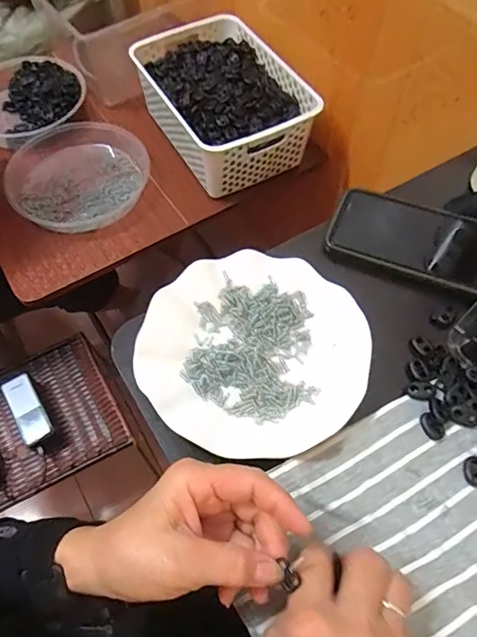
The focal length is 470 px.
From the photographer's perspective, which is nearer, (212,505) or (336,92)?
(212,505)

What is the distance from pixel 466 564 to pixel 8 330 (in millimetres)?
947

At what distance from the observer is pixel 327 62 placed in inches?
30.21

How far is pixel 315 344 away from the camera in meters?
0.410

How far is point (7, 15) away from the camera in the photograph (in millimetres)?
1206

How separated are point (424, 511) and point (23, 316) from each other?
873 millimetres

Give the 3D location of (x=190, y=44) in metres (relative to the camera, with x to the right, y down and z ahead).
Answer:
(-0.087, -0.484, 0.863)

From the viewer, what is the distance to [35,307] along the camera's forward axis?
0.971 metres

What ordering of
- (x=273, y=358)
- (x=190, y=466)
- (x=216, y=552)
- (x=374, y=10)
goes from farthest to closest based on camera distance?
(x=374, y=10) > (x=273, y=358) > (x=190, y=466) > (x=216, y=552)

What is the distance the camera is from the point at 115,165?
0.828 m

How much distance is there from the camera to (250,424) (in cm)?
36.3

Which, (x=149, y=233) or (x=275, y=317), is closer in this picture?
(x=275, y=317)

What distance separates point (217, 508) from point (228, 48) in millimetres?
842

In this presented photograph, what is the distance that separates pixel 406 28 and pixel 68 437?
79.2 cm

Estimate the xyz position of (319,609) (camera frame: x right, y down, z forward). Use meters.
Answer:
(0.043, 0.155, 0.245)

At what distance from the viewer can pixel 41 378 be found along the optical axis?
843mm

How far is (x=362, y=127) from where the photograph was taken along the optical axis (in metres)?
0.779

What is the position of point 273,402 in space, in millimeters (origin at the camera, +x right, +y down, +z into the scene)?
(28, 68, 376)

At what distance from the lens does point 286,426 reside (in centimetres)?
36.3

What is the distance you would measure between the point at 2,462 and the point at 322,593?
690mm

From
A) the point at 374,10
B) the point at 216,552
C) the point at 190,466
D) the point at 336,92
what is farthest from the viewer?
the point at 336,92

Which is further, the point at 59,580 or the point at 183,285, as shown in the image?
the point at 183,285

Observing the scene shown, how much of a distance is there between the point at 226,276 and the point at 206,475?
8.24 inches
